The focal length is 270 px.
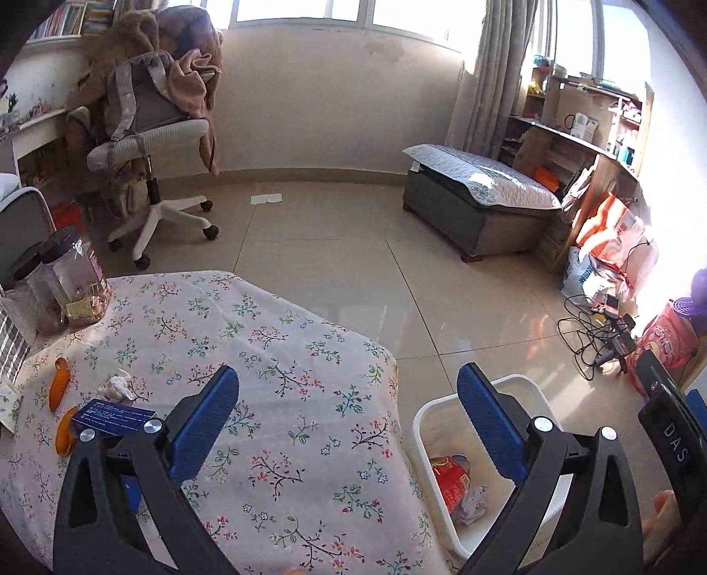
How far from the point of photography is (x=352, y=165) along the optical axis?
1.616 m

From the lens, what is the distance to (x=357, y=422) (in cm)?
26.7

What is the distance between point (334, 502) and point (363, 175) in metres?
1.735

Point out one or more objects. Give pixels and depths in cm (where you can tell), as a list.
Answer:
- swivel chair (146, 146): 58.6 cm
- dark blue card (114, 418)
- crumpled white tissue (116, 387)
- flowered tablecloth (283, 354): 34.1 cm

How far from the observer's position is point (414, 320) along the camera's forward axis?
78.9 centimetres

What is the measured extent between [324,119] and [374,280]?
1.130 metres

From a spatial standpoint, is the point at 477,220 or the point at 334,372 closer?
the point at 334,372

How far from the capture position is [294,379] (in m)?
0.309

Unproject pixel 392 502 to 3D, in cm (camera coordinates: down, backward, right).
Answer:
(19.9, -20.1, 4.2)

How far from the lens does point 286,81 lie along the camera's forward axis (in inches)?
47.01

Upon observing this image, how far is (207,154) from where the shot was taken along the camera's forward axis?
38.75 inches

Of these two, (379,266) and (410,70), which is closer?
(379,266)

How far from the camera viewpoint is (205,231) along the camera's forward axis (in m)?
0.982

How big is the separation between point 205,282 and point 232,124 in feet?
4.615

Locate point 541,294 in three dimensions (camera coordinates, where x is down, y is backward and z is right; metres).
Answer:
(0.006, -0.960, 0.828)

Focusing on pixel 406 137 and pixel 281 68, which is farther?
pixel 406 137

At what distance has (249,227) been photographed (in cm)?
111.4

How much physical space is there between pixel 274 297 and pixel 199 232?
85.0 cm
